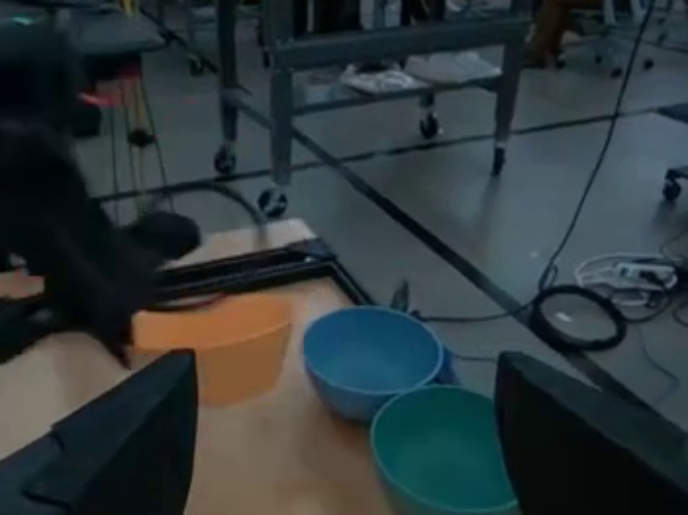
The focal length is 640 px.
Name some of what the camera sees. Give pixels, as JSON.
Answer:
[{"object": "orange bowl", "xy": [214, 345]}]

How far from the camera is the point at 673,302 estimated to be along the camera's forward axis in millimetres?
2324

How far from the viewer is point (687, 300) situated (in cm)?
234.1

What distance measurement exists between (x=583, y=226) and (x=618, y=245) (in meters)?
0.188

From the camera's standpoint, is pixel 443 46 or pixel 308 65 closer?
pixel 308 65

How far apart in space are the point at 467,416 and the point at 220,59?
2609mm

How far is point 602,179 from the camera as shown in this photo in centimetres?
325.0

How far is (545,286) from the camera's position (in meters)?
2.373

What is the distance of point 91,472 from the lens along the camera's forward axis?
63 mm

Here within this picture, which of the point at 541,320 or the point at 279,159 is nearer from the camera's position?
the point at 541,320

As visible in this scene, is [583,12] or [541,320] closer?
[541,320]

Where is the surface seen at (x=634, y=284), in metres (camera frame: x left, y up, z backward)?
(-1.014, -0.099, -2.361)

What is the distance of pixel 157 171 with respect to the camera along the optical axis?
2.961 metres

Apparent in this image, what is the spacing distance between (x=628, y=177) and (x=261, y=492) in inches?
122.73

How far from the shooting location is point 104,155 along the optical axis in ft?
10.425

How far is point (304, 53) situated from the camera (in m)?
2.376

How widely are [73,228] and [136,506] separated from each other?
0.350 metres

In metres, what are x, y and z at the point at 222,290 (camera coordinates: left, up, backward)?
(0.170, -0.046, -0.868)
